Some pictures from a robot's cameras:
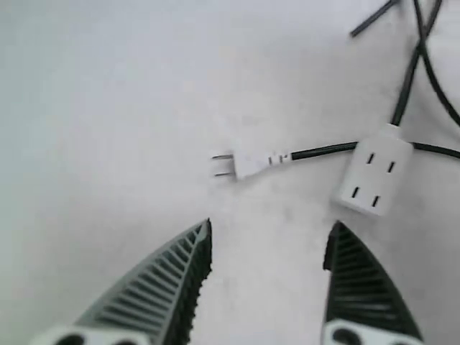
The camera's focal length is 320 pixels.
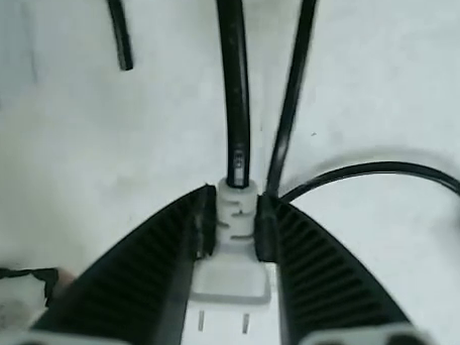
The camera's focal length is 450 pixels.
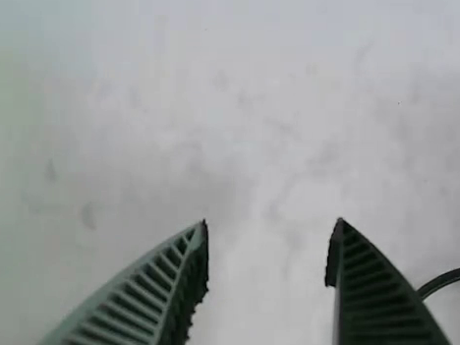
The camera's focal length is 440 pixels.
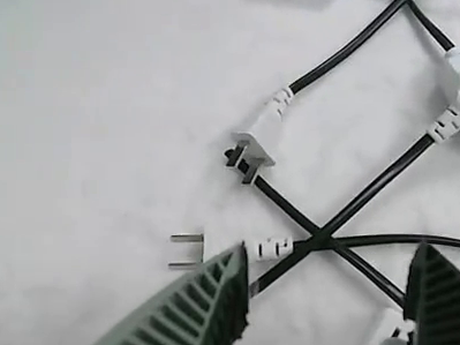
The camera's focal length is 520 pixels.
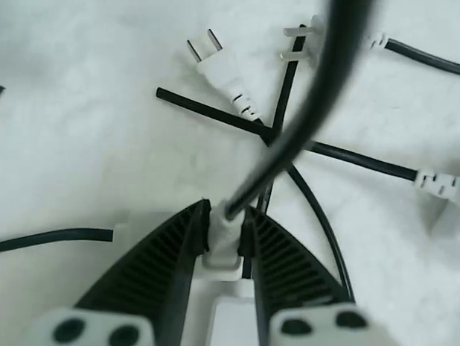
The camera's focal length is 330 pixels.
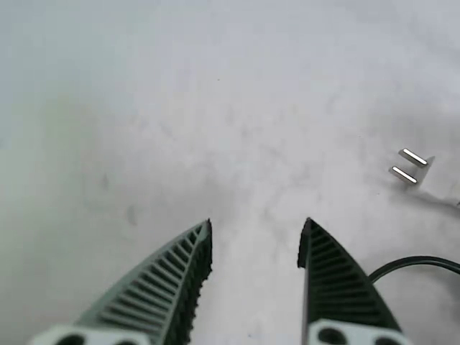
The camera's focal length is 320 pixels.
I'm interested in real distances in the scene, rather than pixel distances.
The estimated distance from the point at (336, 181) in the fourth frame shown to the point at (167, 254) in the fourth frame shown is eighty-five millimetres.
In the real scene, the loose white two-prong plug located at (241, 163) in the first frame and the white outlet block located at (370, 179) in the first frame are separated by eighty-five millimetres, point to point.
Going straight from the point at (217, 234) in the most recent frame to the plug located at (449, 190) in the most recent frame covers one hundred thirty-one millimetres.
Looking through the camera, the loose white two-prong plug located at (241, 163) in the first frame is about two hundred twenty-seven millimetres away.
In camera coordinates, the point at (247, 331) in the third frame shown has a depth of one hundred seventy-six millimetres.
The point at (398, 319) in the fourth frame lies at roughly two hundred eleven millimetres from the camera.
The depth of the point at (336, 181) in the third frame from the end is two hundred forty-three millimetres.
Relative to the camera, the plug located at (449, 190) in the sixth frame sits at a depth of one hundred eighty millimetres.
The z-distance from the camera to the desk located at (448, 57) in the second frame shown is one hundred forty-nine millimetres.
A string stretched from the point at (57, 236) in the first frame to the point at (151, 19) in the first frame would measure one hundred eighty-eight millimetres.
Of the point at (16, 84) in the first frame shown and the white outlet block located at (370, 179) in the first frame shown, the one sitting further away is the point at (16, 84) in the first frame shown.
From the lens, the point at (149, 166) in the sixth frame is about two hundred millimetres away.
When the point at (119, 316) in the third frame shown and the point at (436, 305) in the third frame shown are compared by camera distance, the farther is the point at (436, 305) in the third frame shown.
